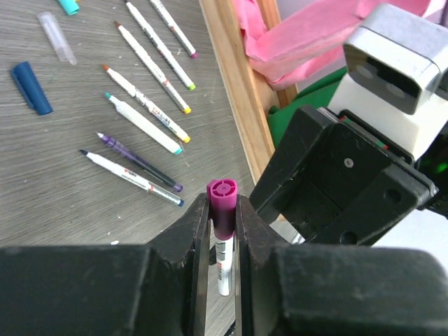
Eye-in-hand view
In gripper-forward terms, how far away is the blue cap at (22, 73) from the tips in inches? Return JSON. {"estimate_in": 4.4}
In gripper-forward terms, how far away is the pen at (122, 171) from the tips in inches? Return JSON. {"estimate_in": 3.5}
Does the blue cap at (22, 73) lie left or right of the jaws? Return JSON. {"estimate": "left"}
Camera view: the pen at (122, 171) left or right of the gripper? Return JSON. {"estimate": "left"}
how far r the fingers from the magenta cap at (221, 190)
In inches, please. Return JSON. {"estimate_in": 1.2}
